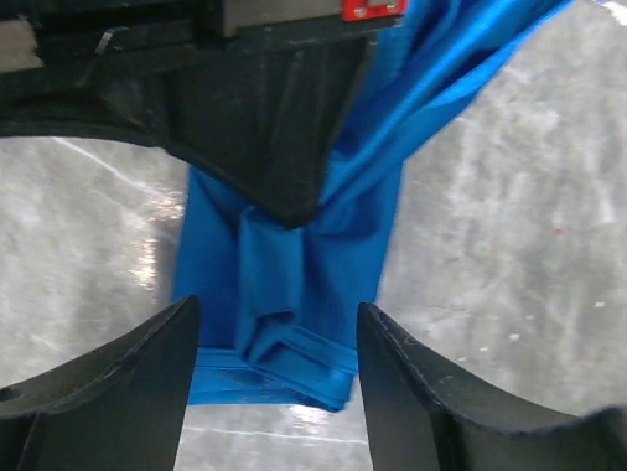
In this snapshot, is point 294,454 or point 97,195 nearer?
point 97,195

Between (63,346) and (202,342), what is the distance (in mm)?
56

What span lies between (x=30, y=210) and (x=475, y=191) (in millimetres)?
179

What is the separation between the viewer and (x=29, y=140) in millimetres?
178

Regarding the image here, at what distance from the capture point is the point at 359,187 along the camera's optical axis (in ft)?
0.586

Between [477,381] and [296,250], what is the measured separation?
9.7 cm

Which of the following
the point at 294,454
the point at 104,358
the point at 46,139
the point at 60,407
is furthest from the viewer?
the point at 294,454

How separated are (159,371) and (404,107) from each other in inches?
4.41

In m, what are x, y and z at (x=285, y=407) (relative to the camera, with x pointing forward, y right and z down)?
(0.203, -0.012, 0.073)

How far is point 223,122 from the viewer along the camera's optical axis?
0.134 m

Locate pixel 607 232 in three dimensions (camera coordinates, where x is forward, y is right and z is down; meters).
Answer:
(0.223, 0.134, -0.001)

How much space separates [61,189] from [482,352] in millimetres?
189

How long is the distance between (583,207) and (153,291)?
190mm

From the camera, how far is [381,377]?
11.0 cm

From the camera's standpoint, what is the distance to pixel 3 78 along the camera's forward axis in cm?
8.4

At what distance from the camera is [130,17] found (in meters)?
0.093

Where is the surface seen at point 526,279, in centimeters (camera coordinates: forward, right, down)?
(21.8, 9.5, 2.0)

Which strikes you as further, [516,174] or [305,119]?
[516,174]

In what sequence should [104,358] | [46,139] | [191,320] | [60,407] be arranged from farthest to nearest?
[46,139] → [191,320] → [104,358] → [60,407]

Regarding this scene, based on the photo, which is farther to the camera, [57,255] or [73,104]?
[57,255]

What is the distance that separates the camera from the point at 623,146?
0.222m

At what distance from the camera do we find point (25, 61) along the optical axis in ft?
0.238

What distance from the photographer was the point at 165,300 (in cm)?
19.1
